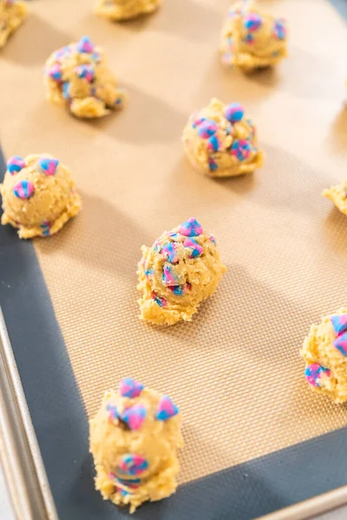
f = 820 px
Q: Depth-wise, the raw cookie dough ball located at 135,445 or the surface at 30,296: which comes first?
A: The raw cookie dough ball located at 135,445.
Q: How distant is the raw cookie dough ball located at 135,445 from the surface at 21,431?
A: 65 mm.
Q: Depth of the surface at 21,431 from the viewer?
A: 347 mm.
Q: Using depth, how far is the surface at 30,296 from the surface at 120,333?
A: 48 mm.
Q: Distance of the surface at 120,333 from the lens?
A: 375 mm.
